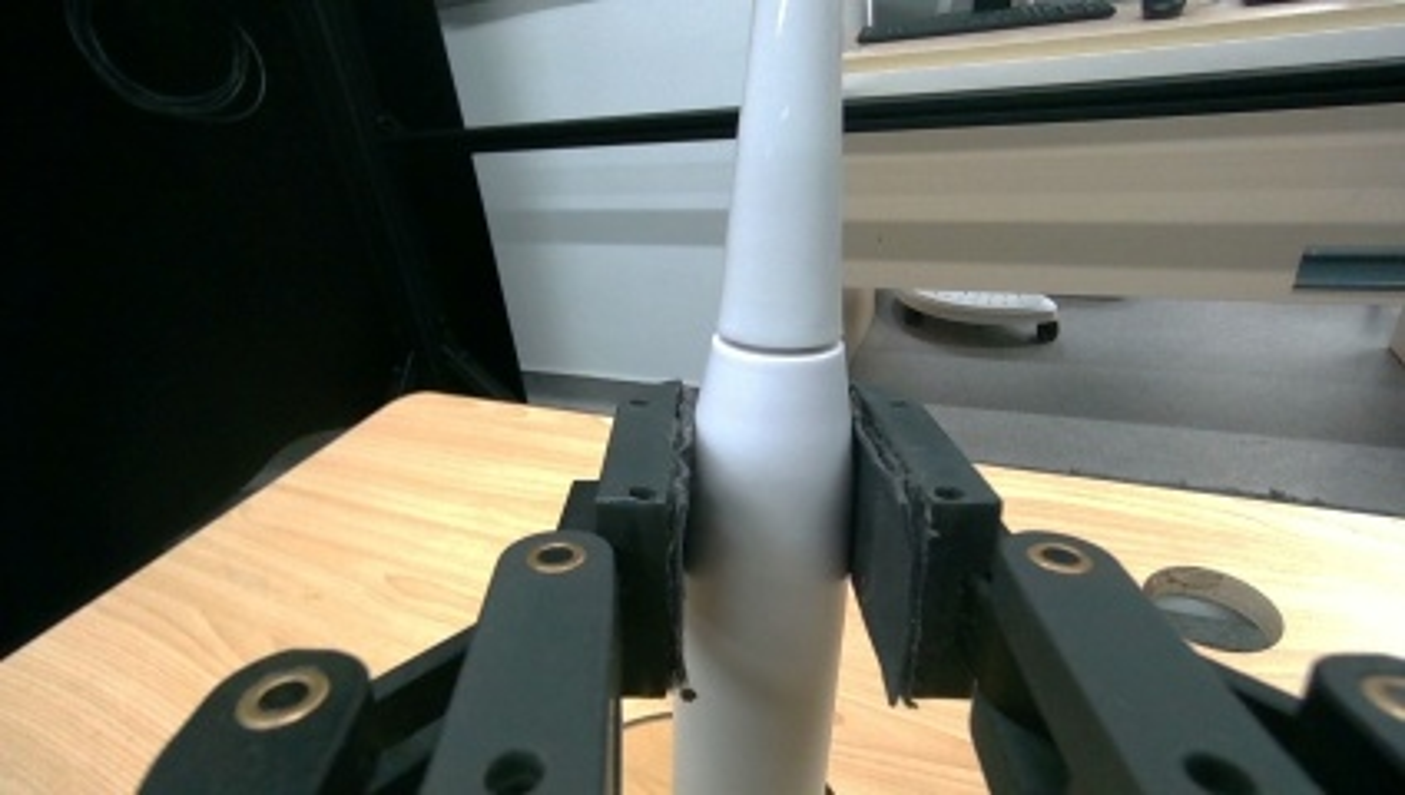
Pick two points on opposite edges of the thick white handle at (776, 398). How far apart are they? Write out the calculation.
True size: about 1.9 cm
Endpoints: (701, 394), (846, 402)
Size in the image = sqrt((846 - 701)^2 + (402 - 394)^2) = 145 px
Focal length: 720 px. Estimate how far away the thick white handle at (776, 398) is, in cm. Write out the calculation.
Distance = focal length * true size / size in the image = 720 * 1.9 / 145 = 9.4 cm
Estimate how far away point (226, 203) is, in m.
1.17
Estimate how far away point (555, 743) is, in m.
0.05
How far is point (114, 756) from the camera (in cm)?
30.9
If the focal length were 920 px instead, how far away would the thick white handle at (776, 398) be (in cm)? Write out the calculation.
Distance = focal length * true size / size in the image = 920 * 1.9 / 145 = 12.1 cm
